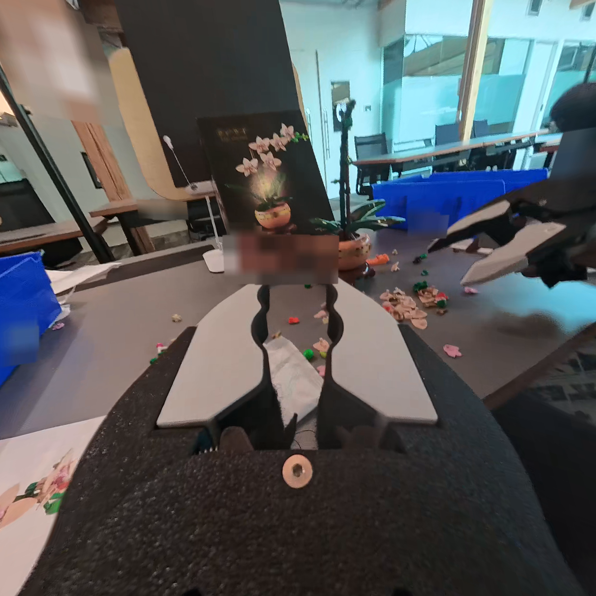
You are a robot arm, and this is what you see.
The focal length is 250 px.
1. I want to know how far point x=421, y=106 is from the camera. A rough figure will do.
491 cm
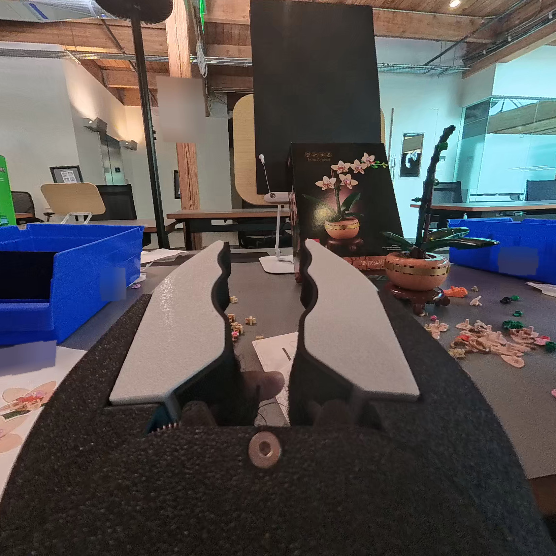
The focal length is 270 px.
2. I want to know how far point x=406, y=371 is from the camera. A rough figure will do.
7 cm
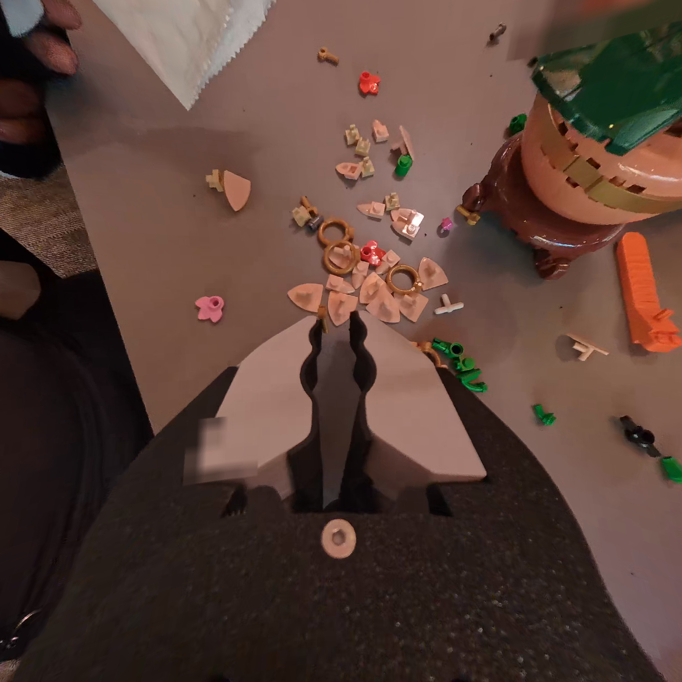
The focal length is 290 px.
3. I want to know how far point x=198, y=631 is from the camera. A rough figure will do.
4 cm
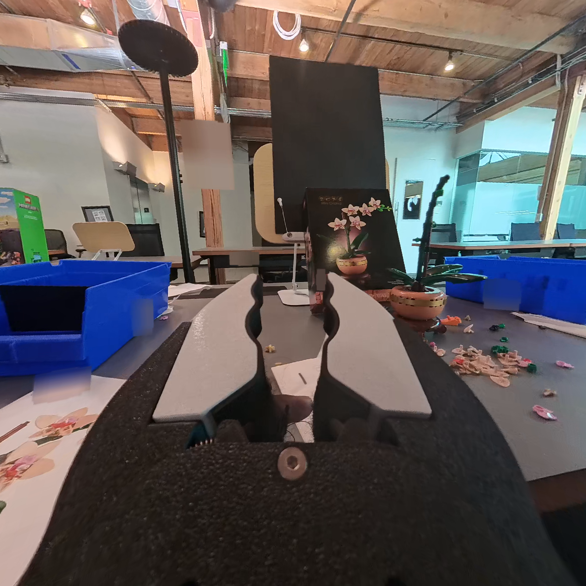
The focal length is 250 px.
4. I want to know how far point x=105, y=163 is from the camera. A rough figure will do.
414 cm
